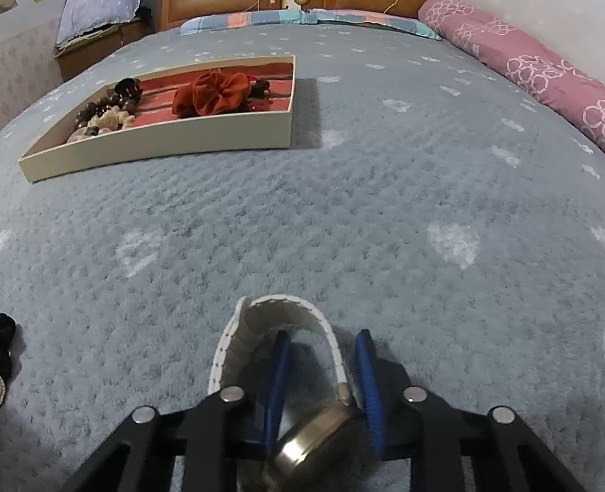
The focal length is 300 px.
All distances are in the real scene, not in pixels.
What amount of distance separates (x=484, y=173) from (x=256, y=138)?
202 mm

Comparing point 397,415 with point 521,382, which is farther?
point 521,382

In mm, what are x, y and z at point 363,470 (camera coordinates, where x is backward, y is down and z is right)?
(-86, 83, 21)

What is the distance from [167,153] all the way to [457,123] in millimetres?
317

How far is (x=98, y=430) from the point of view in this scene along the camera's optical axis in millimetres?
92

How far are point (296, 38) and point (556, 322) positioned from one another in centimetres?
93.6

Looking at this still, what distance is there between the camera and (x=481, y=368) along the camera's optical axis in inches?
4.33

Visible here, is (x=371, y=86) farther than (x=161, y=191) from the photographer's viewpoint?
Yes

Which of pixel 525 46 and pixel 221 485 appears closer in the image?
pixel 221 485

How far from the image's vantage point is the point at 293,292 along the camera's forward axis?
0.485 ft

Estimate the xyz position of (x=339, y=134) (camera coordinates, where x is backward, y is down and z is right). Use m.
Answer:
(-0.262, -0.104, 0.033)

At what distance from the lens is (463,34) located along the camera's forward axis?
870 millimetres

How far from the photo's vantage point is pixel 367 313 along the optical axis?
0.450 feet

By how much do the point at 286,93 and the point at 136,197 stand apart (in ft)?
0.765

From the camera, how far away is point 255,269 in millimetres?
159

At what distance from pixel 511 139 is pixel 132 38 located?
2009 millimetres

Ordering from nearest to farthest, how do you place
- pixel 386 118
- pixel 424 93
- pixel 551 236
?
pixel 551 236 → pixel 386 118 → pixel 424 93

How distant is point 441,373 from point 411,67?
60.1cm

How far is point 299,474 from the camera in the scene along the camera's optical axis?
0.063 metres

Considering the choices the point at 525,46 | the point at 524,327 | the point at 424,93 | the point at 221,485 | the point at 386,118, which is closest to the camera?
the point at 221,485

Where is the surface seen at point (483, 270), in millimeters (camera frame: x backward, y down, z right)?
(-152, 13, 106)

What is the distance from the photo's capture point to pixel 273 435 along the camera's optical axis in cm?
6.5

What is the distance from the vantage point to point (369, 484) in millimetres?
81
